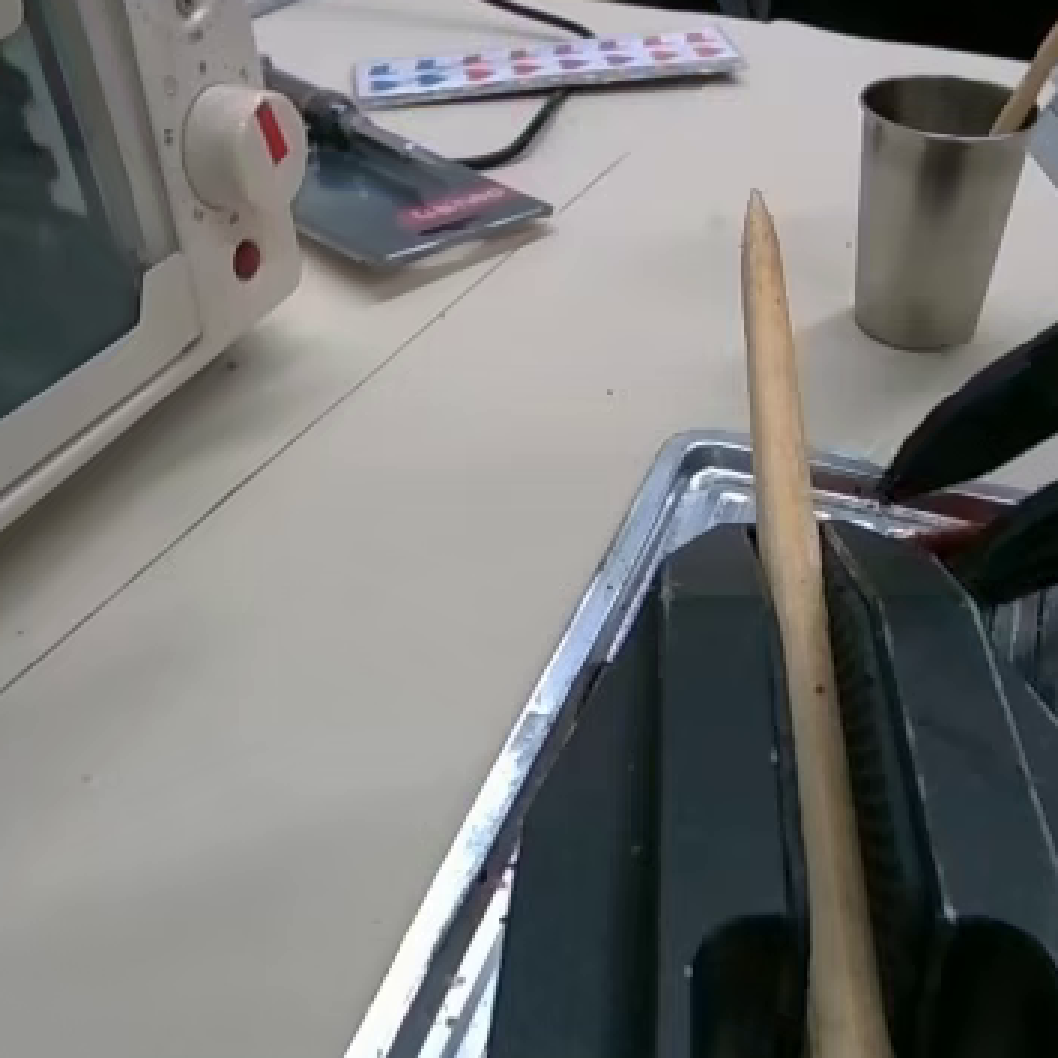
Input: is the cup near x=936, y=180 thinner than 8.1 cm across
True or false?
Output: true
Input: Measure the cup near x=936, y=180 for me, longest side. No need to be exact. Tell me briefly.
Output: Approximately 11 cm.
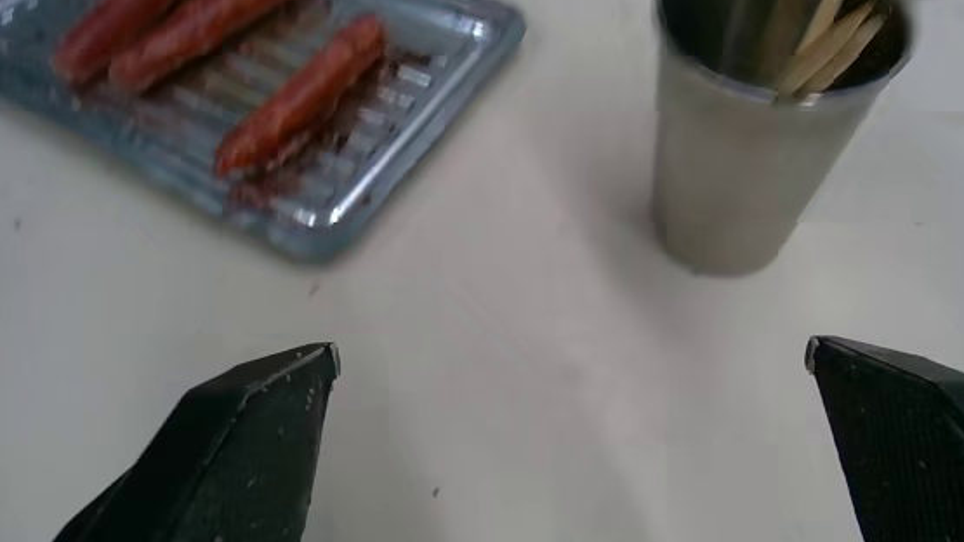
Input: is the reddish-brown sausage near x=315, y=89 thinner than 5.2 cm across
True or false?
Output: true
